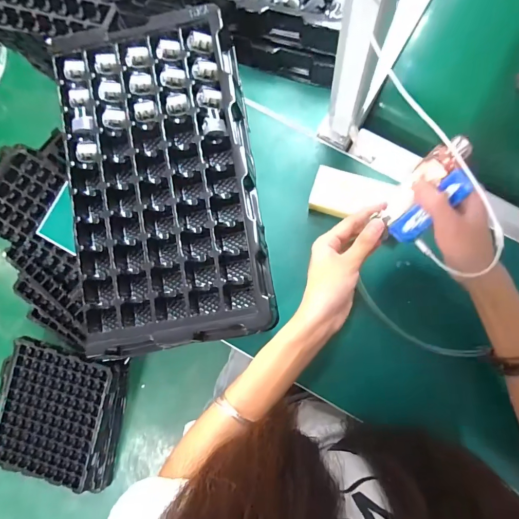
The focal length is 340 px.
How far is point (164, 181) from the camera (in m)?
0.363
